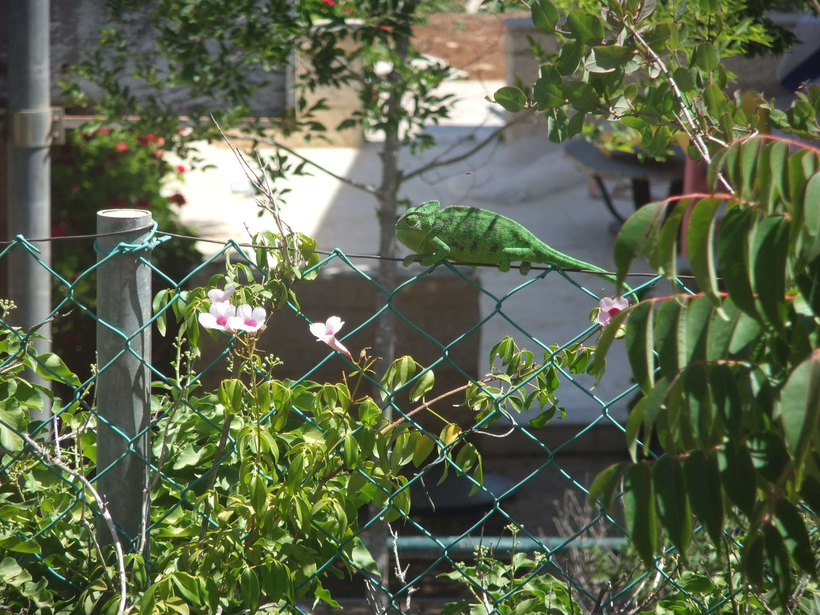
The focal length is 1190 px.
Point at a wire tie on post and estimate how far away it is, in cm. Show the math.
Location: (135, 247)
Edge pixels: (97, 252), (170, 236)
Span in pixels = sqrt((170 - 97)^2 + (252 - 236)^2) = 75 px
Real span ≈ 5.9 cm
Depth = focal length * real span / span in pixels = 1190 * 5.9 / 75 = 93.6 cm
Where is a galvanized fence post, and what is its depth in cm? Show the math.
Location: (123, 371)
Edge pixels: (123, 209), (125, 546)
Span in pixels = sqrt((125 - 123)^2 + (546 - 209)^2) = 337 px
Real span ≈ 26.8 cm
Depth = focal length * real span / span in pixels = 1190 * 26.8 / 337 = 94.6 cm
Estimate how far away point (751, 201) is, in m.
0.761
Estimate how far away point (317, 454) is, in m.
0.935
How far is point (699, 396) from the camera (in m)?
0.754
